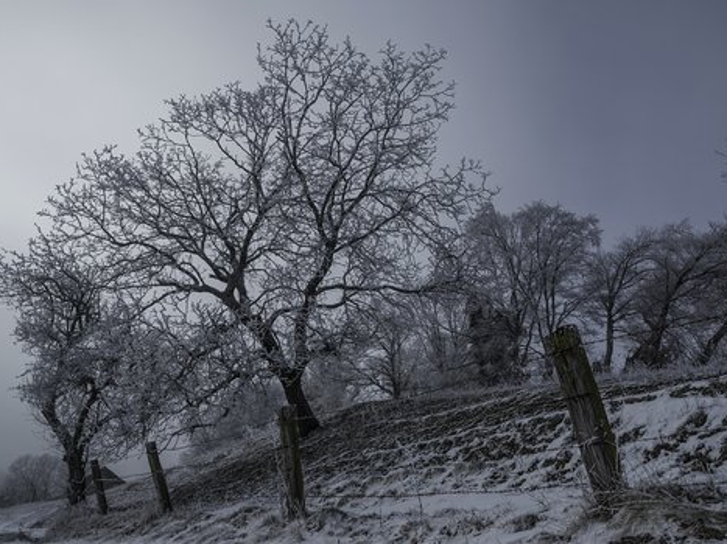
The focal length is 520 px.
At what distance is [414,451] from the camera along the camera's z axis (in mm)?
8533

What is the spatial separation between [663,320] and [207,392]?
71.1 feet

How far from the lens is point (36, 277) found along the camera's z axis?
14.4 metres

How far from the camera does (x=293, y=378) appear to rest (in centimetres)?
1352

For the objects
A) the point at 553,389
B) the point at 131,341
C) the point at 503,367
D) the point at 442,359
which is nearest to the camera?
the point at 553,389

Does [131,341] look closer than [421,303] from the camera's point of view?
Yes

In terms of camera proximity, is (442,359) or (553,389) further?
(442,359)

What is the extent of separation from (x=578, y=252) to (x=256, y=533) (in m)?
24.8

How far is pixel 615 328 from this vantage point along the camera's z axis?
89.4ft

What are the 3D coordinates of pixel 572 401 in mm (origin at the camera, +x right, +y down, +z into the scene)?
(1612, 1004, 3928)

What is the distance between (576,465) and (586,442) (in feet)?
6.21

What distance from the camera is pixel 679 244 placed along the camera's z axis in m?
25.5

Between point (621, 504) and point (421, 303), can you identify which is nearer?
point (621, 504)

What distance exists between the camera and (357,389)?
1379 inches

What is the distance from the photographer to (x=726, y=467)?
4.10m

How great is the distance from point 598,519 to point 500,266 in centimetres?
2373

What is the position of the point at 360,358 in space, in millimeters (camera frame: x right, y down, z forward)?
(-77, 2512, 15057)

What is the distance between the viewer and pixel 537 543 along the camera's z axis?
11.8 ft

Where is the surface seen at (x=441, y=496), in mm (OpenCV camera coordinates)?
(896, 2579, 5899)

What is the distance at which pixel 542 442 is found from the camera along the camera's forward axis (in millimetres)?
6510

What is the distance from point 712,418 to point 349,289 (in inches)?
402

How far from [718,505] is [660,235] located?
27.5 meters

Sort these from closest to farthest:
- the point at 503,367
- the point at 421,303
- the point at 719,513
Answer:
the point at 719,513
the point at 421,303
the point at 503,367
